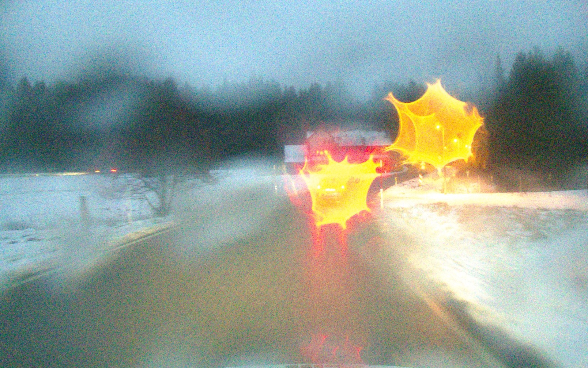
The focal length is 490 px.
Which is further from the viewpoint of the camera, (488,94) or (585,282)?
(488,94)

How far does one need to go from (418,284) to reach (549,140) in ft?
240

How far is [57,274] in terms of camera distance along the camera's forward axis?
8055 millimetres

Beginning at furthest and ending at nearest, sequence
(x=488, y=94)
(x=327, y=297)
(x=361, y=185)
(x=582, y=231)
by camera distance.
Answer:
(x=488, y=94) → (x=361, y=185) → (x=582, y=231) → (x=327, y=297)

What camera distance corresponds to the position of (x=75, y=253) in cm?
999

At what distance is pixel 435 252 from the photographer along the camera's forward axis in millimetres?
10982

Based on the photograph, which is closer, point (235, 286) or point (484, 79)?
point (235, 286)

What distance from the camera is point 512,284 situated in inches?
321

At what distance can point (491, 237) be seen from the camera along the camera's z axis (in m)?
12.6

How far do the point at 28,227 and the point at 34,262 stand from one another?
31.0 m

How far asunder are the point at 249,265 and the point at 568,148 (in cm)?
8102

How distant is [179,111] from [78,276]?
28.7m

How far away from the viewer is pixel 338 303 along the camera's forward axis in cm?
648

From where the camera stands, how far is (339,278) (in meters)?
7.97

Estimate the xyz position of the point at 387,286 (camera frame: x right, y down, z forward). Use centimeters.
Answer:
(133, 149, 736)

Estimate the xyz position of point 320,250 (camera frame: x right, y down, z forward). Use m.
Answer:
(0.47, 1.46, 10.90)

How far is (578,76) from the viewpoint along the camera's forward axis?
68.0m

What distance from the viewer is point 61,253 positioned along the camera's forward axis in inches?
419

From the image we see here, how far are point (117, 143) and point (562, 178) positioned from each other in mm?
43341

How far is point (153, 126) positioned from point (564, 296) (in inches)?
1391

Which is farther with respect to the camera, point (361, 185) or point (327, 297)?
point (361, 185)

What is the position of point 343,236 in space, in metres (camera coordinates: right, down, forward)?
(1.21, 1.45, 13.52)

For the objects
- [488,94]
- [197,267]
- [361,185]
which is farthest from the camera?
[488,94]
